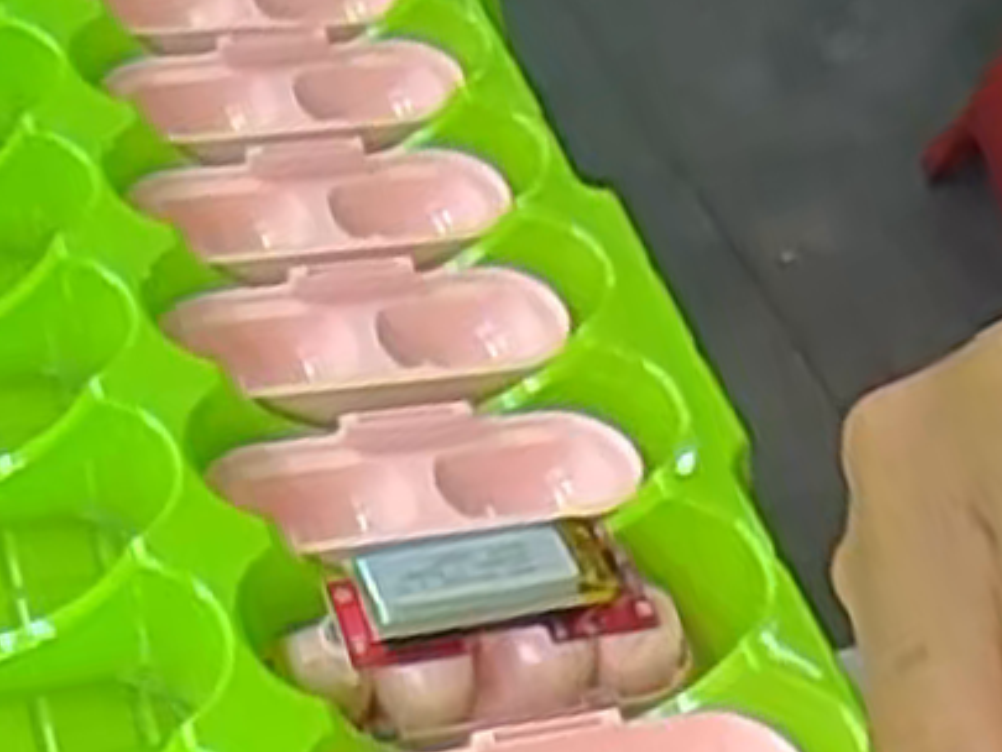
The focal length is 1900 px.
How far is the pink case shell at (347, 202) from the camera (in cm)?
31.1
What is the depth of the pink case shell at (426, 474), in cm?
27.5
